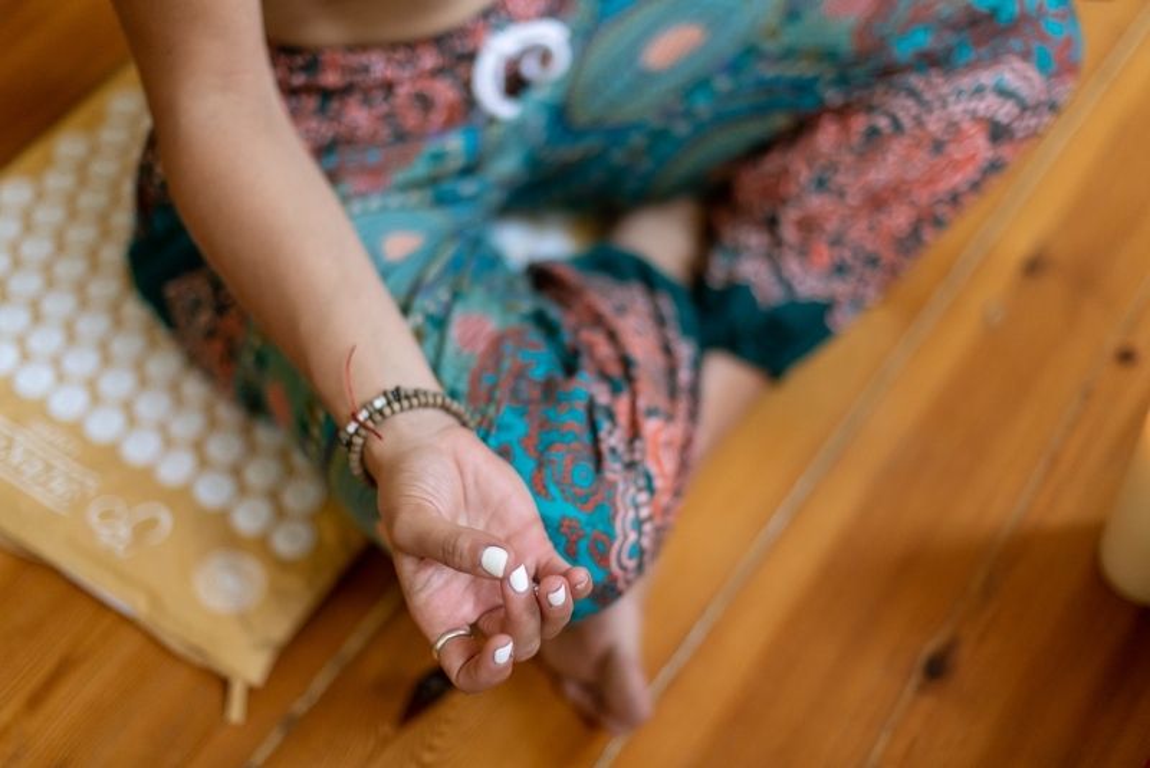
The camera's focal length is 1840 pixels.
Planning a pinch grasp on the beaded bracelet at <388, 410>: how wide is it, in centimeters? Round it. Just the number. 6
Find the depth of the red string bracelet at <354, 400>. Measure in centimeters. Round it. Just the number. 96
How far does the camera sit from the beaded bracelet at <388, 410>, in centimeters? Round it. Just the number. 95
